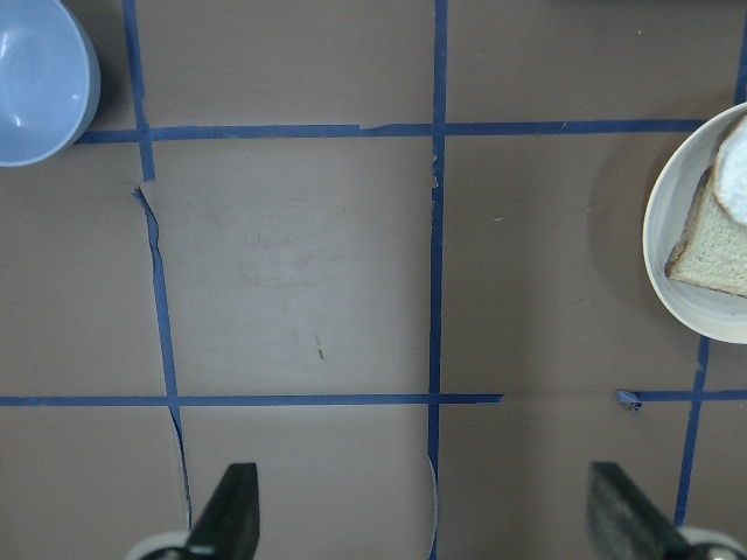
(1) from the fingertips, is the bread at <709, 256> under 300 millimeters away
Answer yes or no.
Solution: No
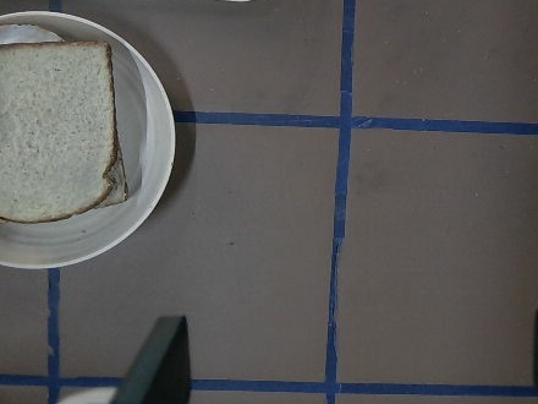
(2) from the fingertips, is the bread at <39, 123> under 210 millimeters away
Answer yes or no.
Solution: No
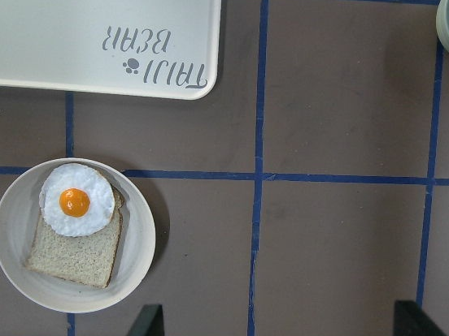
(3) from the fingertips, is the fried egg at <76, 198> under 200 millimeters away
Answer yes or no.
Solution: No
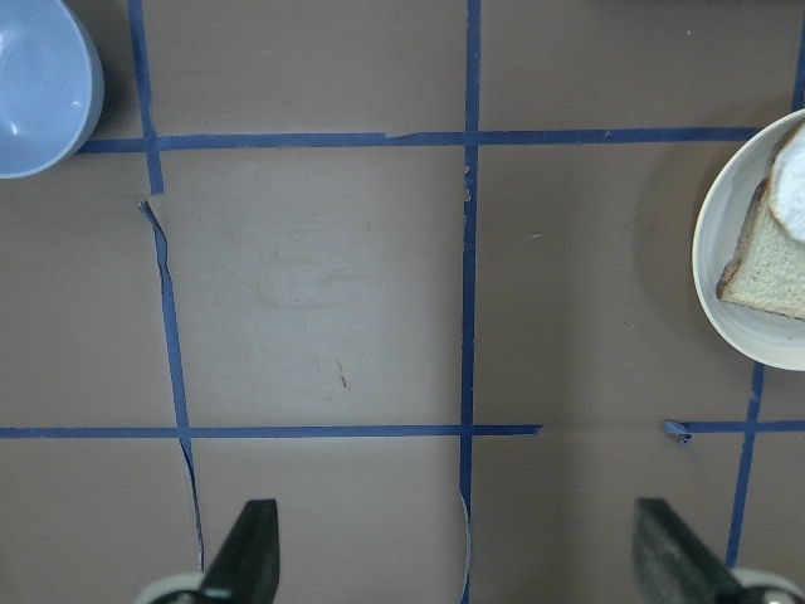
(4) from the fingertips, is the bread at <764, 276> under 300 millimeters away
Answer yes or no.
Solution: No
